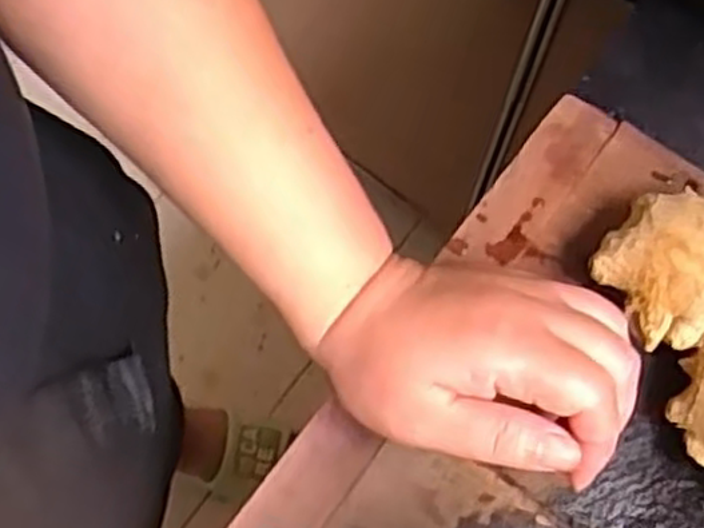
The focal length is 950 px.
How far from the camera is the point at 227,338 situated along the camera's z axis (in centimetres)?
126.2

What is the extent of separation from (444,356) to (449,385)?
0.034ft

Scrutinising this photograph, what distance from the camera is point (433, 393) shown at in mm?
324

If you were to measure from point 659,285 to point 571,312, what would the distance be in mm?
47

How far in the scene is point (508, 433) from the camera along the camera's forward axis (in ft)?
1.052

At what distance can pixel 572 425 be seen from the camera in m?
0.323

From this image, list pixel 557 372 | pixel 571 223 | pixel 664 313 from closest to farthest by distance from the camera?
pixel 557 372
pixel 664 313
pixel 571 223

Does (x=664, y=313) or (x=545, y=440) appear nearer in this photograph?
(x=545, y=440)

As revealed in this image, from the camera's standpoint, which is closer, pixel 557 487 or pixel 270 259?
pixel 270 259

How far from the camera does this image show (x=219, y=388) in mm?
1254

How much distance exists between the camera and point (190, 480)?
1.140 metres

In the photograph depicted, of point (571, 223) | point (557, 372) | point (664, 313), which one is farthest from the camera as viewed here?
point (571, 223)

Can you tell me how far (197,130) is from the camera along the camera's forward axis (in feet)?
1.068

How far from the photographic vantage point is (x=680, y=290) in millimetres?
361

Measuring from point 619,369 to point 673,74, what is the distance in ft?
0.844

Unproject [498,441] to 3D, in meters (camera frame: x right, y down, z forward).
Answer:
(0.049, 0.059, 0.321)

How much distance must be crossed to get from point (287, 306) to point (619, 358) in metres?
0.119

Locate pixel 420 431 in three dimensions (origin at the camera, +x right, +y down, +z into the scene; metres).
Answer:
(0.023, 0.057, 0.327)

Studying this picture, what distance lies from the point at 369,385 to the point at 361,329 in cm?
2.0

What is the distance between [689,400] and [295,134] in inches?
7.09

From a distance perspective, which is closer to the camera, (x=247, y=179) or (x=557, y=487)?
(x=247, y=179)

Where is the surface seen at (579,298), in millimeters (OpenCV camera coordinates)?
(82, 12, 346)

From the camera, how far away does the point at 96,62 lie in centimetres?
31.8
